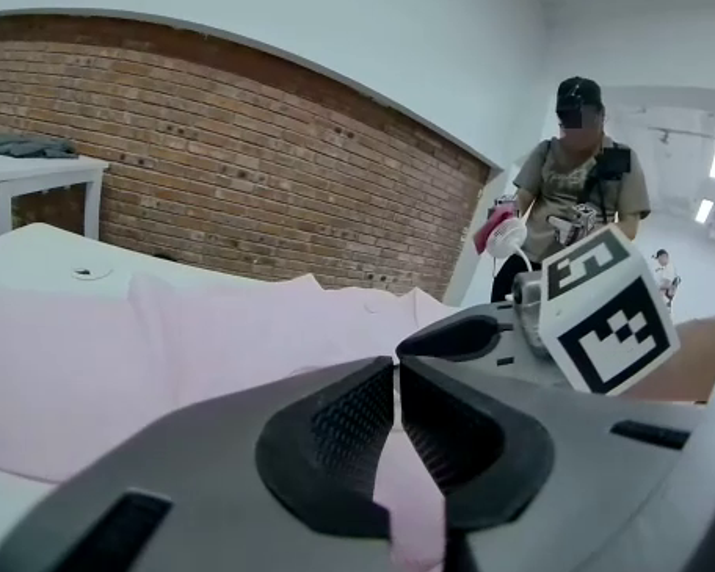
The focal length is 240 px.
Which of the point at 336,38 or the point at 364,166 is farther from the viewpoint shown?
the point at 364,166

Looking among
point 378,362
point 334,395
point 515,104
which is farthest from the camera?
point 515,104

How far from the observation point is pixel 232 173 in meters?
1.015

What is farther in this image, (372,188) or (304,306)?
(372,188)

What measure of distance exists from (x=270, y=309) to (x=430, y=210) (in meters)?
1.398

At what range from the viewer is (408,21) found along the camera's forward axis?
0.732 m

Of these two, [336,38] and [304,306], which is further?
[336,38]

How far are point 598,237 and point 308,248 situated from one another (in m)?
1.297

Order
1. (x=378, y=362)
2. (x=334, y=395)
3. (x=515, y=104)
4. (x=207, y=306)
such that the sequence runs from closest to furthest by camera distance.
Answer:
1. (x=334, y=395)
2. (x=378, y=362)
3. (x=207, y=306)
4. (x=515, y=104)

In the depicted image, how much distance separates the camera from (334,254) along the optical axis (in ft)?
4.532

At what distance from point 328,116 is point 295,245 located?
0.701 metres

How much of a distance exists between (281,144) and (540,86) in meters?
1.833

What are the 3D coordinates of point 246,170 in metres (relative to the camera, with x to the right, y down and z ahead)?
(-0.554, -0.536, 1.029)

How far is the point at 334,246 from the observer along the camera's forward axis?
135.8cm

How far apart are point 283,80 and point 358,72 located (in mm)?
368

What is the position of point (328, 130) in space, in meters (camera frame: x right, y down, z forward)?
(-0.172, -0.778, 1.048)

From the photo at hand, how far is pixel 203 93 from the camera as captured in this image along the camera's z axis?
2.595 feet

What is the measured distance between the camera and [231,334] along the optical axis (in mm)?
230

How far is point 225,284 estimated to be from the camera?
305 millimetres

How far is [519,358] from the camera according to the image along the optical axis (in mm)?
130

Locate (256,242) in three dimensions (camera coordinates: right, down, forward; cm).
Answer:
(-53.4, -21.6, 120.8)

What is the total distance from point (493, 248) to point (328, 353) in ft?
2.104

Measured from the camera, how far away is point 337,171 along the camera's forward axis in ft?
3.813
